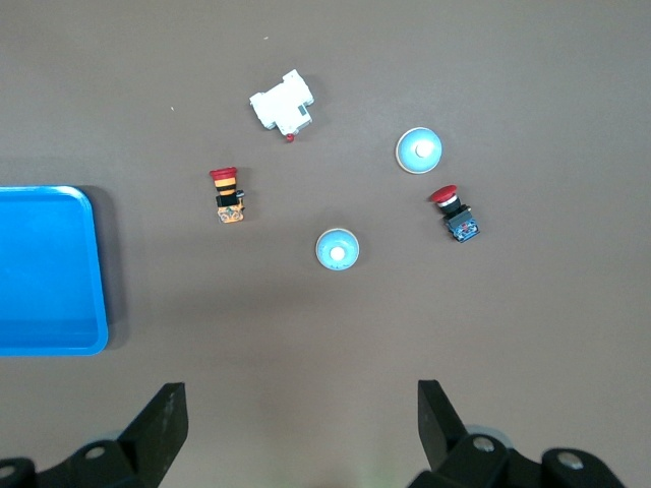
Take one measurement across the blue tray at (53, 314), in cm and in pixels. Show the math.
Real size ≈ 26.4 cm
Opposite edges: (53, 186), (53, 355)
Size in the image = 355 - 186 = 169 px
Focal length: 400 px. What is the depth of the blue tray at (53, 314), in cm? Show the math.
Distance from the camera = focal length · real size / size in the image = 400 · 26.4 / 169 = 62.5 cm
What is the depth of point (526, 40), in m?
0.534
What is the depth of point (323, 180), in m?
0.579
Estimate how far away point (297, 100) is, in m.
0.526
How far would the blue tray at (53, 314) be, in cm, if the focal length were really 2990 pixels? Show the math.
Distance from the camera = focal length · real size / size in the image = 2990 · 26.4 / 169 = 467.1 cm
